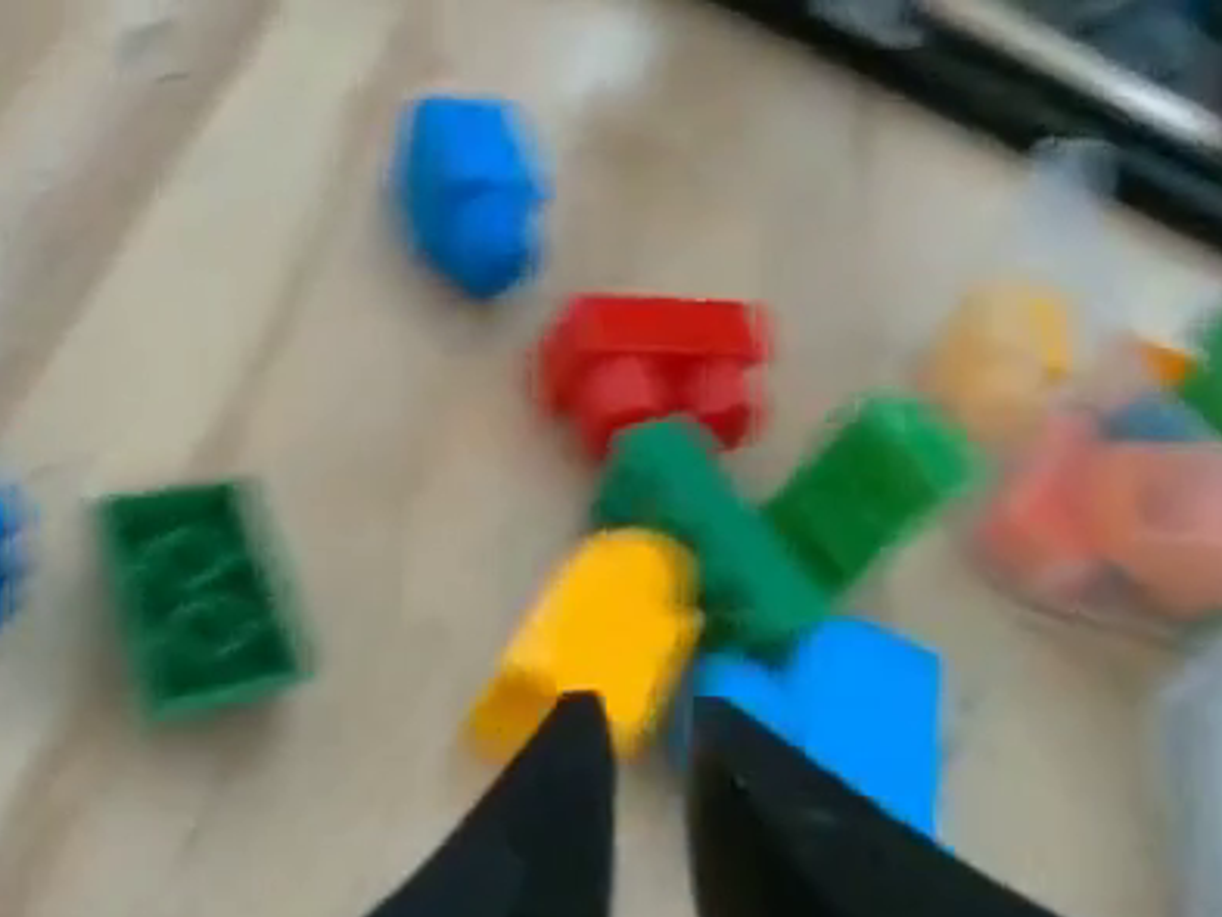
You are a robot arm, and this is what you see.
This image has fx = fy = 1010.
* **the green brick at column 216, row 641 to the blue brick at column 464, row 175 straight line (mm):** 154
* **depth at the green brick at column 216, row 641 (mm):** 193
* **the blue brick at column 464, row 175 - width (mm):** 45
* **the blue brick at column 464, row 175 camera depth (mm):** 278
